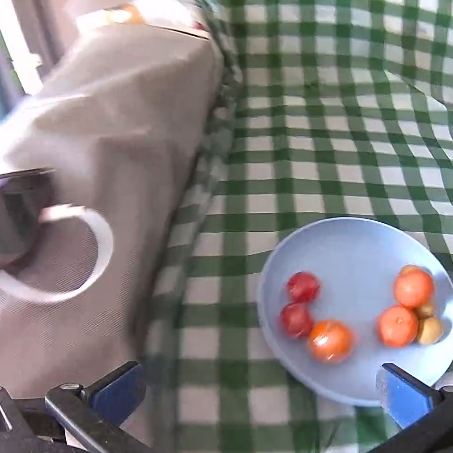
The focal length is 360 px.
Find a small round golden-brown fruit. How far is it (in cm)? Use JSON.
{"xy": [430, 328], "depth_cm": 29.6}
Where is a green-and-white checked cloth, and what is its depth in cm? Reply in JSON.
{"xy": [452, 102], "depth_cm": 52.4}
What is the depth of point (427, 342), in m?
0.296
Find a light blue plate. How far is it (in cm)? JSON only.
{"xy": [356, 257], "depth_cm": 35.7}
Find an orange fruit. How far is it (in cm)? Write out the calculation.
Location: (398, 322)
Opposite edges: (397, 305), (397, 347)
Size in the image = 347 - 305 = 42 px
Physical size ~ 3.7 cm
Depth = focal length * physical size / size in the image = 360 * 3.7 / 42 = 31.7 cm
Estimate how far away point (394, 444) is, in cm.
6.7
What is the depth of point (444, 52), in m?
0.472
